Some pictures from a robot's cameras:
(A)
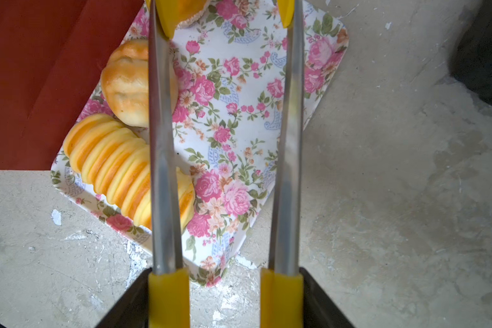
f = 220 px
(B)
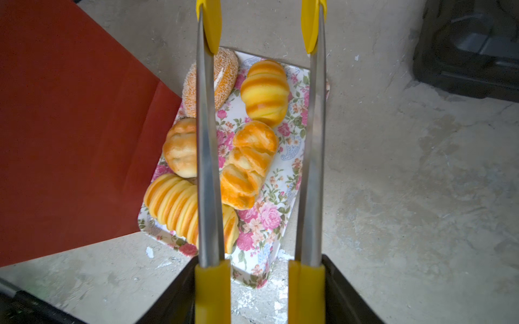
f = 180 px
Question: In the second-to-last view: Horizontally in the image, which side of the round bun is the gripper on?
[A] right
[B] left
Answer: [A]

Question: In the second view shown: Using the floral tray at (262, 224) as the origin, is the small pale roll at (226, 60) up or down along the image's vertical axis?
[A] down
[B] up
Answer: [B]

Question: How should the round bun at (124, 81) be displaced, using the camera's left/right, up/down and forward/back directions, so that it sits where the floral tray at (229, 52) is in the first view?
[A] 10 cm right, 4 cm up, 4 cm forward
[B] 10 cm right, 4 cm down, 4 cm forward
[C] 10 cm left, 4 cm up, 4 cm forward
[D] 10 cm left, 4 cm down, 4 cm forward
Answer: [A]

